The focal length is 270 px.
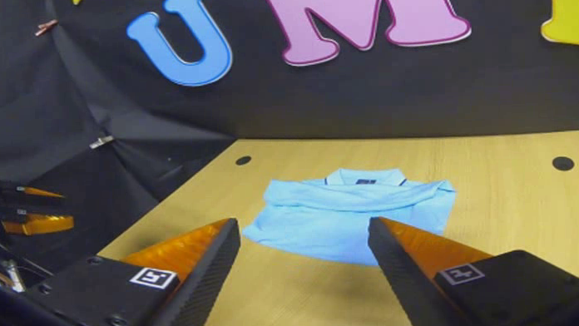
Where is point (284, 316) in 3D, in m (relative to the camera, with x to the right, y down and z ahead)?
(-0.011, 0.299, 0.384)

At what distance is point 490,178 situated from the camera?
0.448 meters

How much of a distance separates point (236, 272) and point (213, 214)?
9.31 inches

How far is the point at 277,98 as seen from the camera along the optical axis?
25.21 inches

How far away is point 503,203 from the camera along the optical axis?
1.266 feet

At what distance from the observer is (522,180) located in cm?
40.0

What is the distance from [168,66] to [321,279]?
0.673 meters

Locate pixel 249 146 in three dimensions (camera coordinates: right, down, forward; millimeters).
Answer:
(-140, -62, 911)

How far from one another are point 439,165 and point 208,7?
66.2 cm

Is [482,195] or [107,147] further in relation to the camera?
[107,147]

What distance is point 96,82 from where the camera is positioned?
682 millimetres

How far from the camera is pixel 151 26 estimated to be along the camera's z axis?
1.747 ft

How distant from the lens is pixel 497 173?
446 millimetres

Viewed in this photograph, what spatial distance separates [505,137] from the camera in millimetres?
513

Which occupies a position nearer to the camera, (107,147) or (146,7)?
(146,7)

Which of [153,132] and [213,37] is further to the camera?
[153,132]

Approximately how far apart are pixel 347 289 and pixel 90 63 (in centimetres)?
98.3

